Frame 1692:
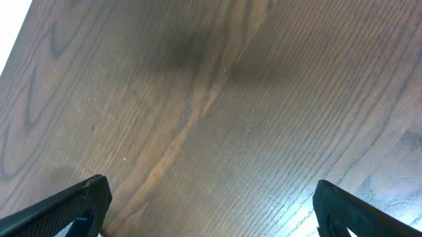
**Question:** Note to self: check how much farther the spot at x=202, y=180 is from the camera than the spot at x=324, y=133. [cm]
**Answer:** 4cm

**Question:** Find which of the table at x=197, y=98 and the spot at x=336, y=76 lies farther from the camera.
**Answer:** the table at x=197, y=98

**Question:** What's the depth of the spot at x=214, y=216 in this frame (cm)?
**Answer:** 27cm

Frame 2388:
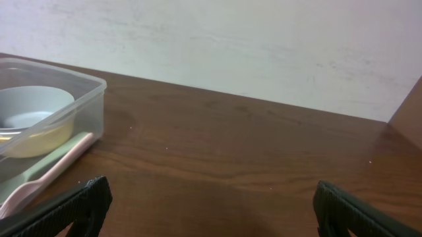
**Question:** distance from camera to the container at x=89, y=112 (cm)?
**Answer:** 31cm

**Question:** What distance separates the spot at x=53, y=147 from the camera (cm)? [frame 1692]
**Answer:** 35cm

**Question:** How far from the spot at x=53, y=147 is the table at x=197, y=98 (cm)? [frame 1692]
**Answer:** 27cm

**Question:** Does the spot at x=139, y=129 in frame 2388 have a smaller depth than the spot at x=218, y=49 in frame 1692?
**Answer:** nope

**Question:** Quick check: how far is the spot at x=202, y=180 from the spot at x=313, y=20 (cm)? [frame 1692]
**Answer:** 23cm

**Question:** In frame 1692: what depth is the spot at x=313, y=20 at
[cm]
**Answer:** 23cm

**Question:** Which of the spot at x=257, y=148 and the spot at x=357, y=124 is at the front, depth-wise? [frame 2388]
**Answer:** the spot at x=257, y=148

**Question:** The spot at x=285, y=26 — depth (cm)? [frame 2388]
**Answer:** 50cm

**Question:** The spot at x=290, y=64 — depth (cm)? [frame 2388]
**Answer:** 55cm

